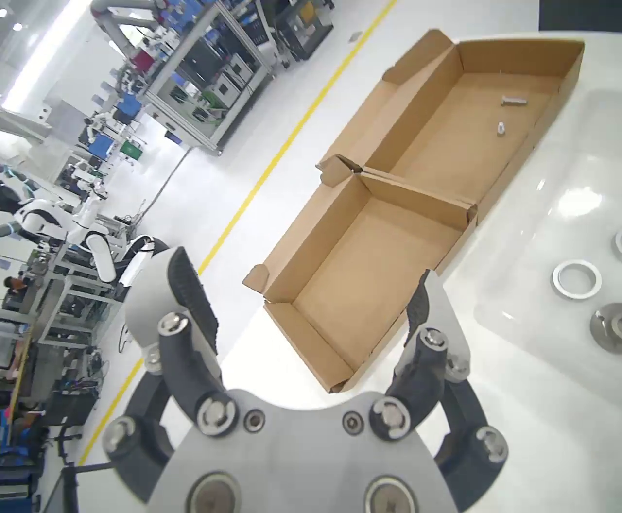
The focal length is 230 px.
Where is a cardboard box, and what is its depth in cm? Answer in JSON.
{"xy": [340, 278], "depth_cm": 45.8}
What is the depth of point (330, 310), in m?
0.445
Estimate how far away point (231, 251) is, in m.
1.931
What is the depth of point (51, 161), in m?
4.519
